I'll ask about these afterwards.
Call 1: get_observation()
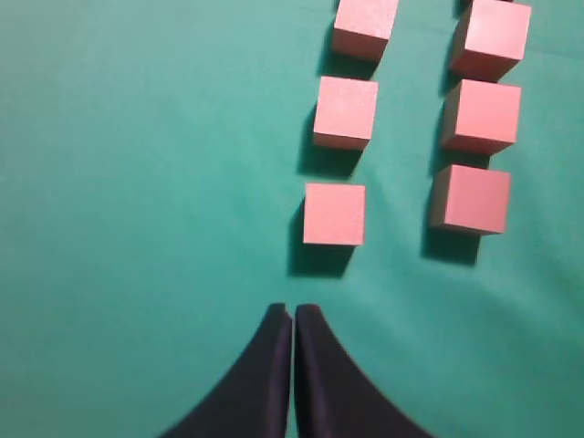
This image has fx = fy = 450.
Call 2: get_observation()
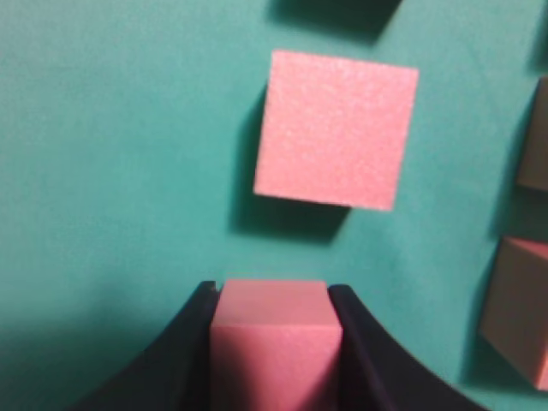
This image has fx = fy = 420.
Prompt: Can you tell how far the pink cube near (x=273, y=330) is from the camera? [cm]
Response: 9.1

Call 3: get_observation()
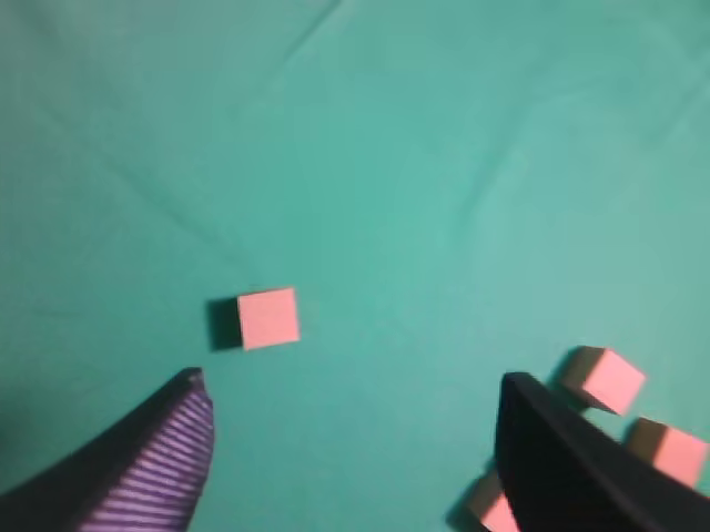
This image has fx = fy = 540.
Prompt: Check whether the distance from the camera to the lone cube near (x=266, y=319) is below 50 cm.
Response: Yes

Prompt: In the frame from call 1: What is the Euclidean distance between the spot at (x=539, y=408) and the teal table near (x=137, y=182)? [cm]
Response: 25.4

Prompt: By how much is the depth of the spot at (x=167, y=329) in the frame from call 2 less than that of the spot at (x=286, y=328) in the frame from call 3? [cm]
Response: 22.5

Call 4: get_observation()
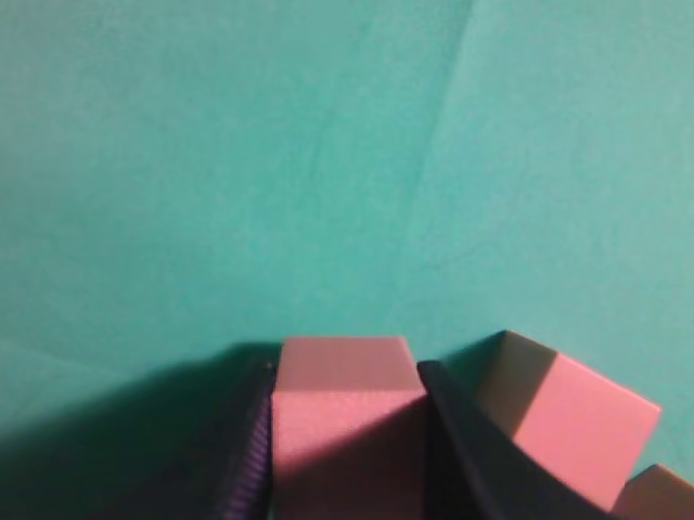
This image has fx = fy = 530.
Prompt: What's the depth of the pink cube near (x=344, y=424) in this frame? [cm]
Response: 10.0

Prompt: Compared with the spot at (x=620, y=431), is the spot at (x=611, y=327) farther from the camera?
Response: Yes

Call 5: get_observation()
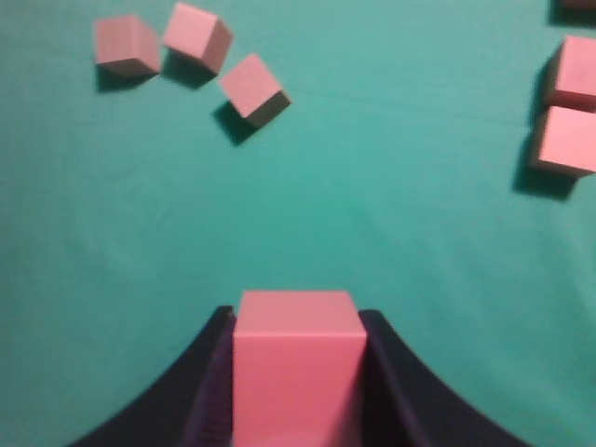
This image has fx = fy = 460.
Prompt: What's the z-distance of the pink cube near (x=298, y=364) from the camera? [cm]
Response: 10.3

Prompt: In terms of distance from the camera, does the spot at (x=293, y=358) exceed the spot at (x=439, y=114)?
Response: No

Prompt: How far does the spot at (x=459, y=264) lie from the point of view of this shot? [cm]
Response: 28.2

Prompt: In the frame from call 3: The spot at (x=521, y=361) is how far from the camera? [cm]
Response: 37.1

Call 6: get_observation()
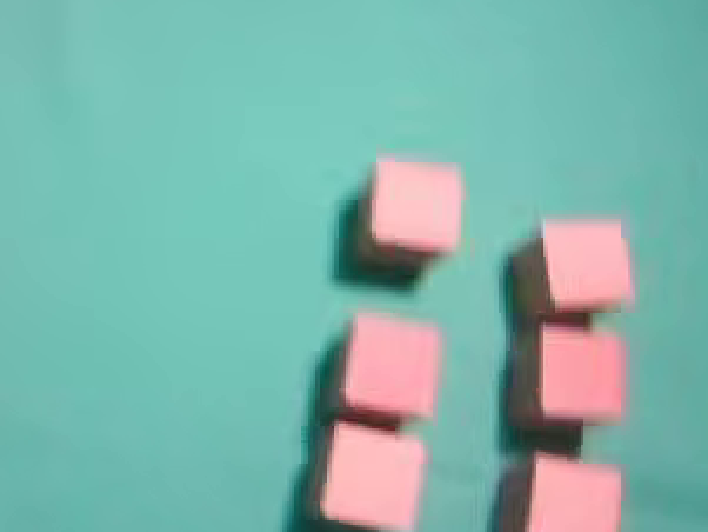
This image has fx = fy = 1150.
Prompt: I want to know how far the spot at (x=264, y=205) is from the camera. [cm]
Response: 40.3

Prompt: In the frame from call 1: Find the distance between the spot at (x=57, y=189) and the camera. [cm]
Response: 25.8

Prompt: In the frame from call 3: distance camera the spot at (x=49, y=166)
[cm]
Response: 33.1

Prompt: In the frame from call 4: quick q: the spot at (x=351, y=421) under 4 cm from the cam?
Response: No

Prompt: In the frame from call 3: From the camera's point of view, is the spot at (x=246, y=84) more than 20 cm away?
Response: Yes

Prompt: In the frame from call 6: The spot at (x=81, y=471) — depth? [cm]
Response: 36.2

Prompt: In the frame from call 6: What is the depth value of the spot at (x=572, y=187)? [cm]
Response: 43.7

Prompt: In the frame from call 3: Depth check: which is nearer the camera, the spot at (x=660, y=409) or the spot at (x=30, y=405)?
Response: spot at (x=30, y=405)

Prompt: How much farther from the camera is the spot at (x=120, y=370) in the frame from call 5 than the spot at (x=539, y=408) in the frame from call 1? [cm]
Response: 8.4

